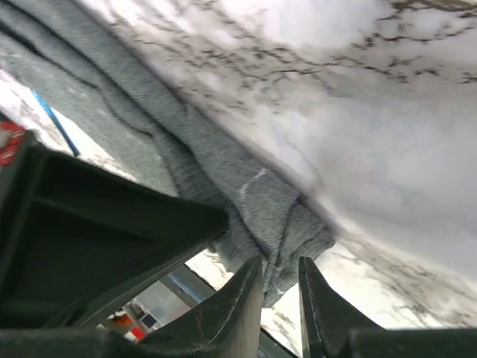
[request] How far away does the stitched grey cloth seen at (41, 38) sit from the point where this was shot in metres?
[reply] 0.195 m
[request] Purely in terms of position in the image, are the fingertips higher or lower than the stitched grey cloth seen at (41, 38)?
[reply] Lower
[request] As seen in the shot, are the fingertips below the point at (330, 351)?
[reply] No
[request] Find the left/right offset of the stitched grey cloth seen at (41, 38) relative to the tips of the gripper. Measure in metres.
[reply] Left: 0.126 m
